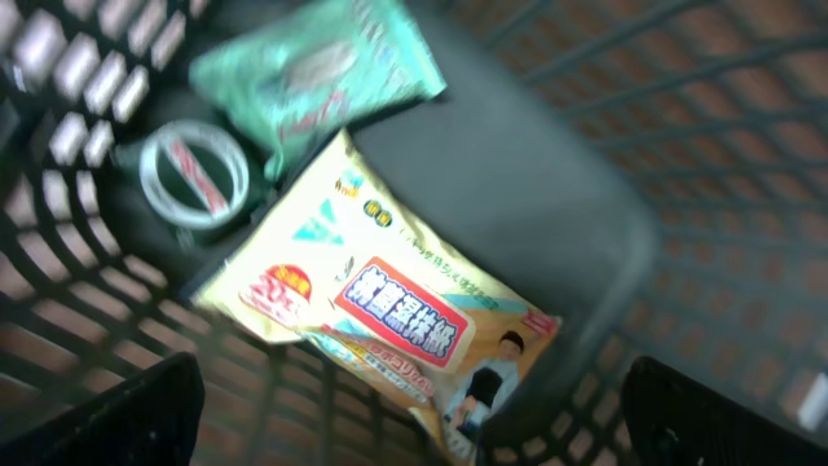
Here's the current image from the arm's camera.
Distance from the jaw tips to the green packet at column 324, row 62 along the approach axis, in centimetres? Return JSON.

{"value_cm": 19}

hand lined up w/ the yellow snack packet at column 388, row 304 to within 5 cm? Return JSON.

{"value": false}

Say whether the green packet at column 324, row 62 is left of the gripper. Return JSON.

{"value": true}

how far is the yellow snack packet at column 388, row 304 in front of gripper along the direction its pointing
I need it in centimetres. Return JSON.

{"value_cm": 15}

